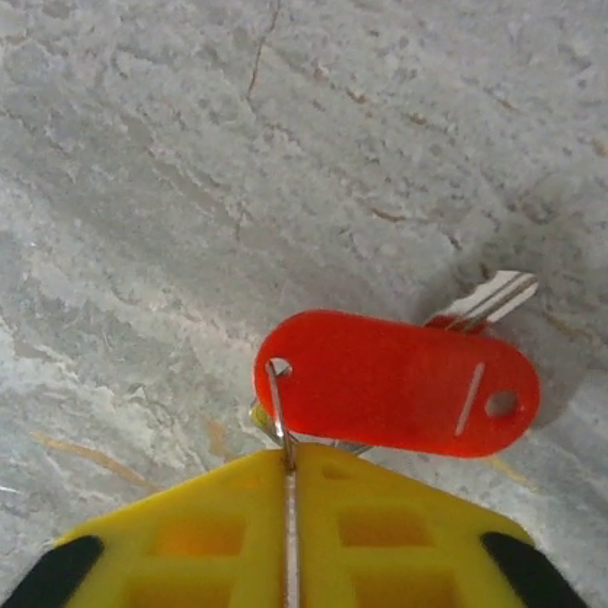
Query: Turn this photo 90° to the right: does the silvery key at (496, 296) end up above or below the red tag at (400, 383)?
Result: Below.
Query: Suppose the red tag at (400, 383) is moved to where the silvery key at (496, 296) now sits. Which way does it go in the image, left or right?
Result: Right.
